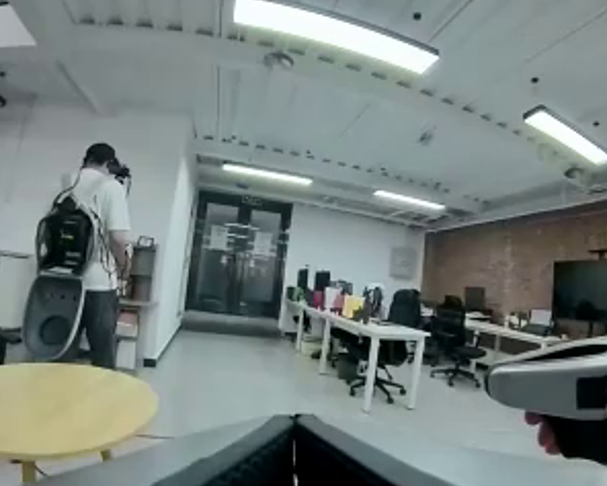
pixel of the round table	(x=46, y=409)
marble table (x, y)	Not found.
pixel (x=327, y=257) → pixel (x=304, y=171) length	1.6 metres.
